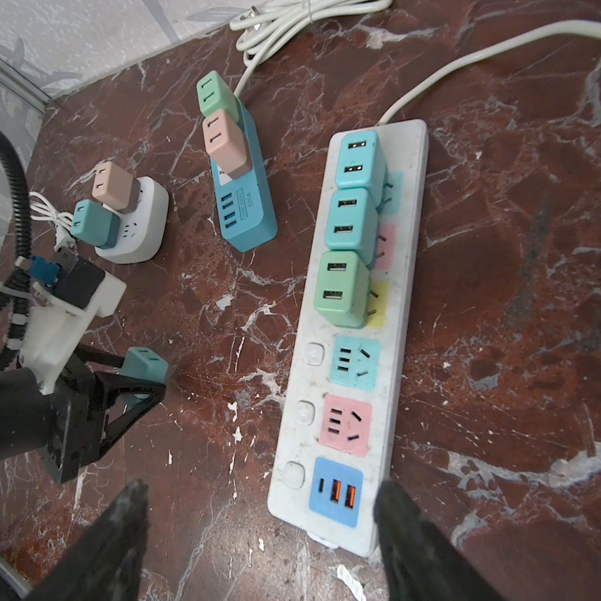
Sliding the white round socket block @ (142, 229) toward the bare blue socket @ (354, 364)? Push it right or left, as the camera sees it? right
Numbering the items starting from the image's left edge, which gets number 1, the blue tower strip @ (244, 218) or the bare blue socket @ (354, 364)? the blue tower strip
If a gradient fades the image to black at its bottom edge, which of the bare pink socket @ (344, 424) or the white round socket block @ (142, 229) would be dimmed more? the bare pink socket
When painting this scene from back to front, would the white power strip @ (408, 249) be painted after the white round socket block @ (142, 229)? yes
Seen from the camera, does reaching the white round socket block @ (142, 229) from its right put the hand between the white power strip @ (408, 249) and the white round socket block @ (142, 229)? yes
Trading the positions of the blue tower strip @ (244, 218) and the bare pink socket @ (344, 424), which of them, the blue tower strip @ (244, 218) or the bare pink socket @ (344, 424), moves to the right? the blue tower strip
